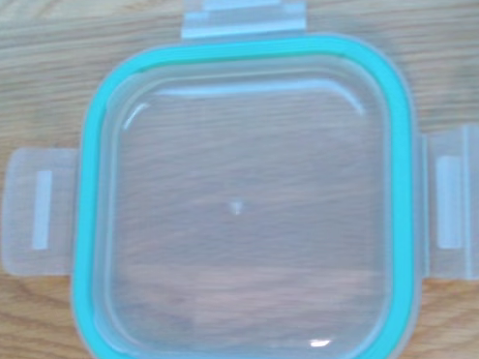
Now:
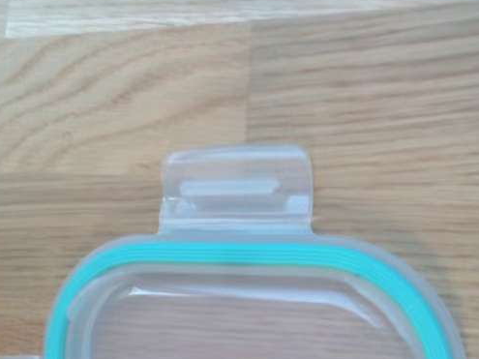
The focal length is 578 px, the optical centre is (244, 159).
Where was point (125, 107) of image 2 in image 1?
out of view
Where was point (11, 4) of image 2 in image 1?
out of view
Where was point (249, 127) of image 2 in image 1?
out of view
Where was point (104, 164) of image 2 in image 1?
[93, 8]
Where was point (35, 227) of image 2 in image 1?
[31, 63]
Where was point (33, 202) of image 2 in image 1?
[29, 43]
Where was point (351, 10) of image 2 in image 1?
out of view
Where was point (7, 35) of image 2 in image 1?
out of view
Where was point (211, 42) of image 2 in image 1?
out of view
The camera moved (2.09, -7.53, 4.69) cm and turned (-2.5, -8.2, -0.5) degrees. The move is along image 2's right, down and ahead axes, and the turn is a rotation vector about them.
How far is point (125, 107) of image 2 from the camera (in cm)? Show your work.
Same point in image 1: out of view, so can't triangulate
Estimated depth: about 19.8 cm
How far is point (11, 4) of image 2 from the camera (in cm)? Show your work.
Same point in image 1: out of view, so can't triangulate
Estimated depth: about 22.1 cm
